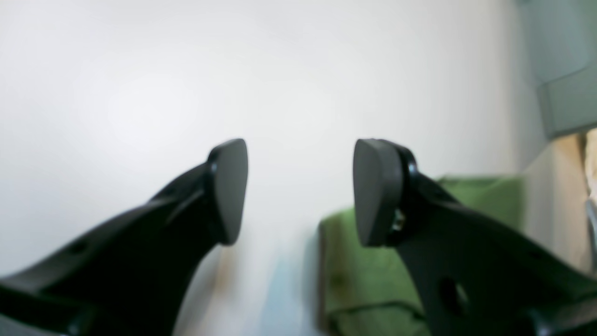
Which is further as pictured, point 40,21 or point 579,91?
point 579,91

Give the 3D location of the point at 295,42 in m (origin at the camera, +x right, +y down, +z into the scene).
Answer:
(-0.006, -0.103, 0.203)

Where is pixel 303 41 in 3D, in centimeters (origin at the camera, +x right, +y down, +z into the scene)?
(0.0, -10.6, 20.7)

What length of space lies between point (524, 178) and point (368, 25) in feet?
1.060

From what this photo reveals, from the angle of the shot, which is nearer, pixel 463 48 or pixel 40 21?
pixel 40 21

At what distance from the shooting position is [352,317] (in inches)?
6.93

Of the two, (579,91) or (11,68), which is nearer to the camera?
(11,68)

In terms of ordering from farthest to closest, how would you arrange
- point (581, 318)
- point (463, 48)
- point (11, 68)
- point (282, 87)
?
point (463, 48) > point (282, 87) > point (11, 68) > point (581, 318)

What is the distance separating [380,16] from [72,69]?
0.261 meters

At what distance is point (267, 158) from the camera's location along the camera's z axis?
0.176m

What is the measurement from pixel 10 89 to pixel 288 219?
0.160m

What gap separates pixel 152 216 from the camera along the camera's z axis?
6.5cm

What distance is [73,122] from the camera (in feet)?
0.424

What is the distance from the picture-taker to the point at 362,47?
23.8cm

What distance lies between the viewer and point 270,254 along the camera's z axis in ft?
0.543

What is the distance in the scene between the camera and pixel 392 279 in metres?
0.198

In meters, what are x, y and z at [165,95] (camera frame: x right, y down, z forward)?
(-0.083, -0.045, 0.152)

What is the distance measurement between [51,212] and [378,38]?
11.04 inches

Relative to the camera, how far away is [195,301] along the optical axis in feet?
0.461

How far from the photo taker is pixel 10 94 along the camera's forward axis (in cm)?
11.9

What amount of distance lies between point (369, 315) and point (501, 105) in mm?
350

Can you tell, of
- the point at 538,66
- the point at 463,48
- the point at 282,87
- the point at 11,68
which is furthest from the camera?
the point at 538,66

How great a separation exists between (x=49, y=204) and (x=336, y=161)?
172 mm
